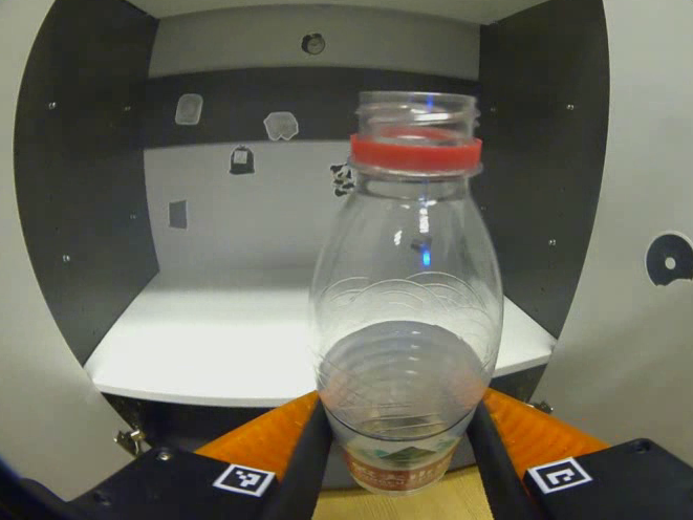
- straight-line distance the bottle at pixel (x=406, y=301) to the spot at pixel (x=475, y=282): 1.9 centimeters
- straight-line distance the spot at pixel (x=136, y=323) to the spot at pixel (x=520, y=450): 39.3 centimeters
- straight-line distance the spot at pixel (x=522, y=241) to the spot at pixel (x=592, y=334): 16.9 centimeters
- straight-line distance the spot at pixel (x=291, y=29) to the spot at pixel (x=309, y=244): 36.0 centimeters
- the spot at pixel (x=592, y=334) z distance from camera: 23.2 centimeters
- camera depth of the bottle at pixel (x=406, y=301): 8.0 centimeters
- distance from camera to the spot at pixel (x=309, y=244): 49.9 centimeters
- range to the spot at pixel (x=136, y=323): 33.4 centimeters
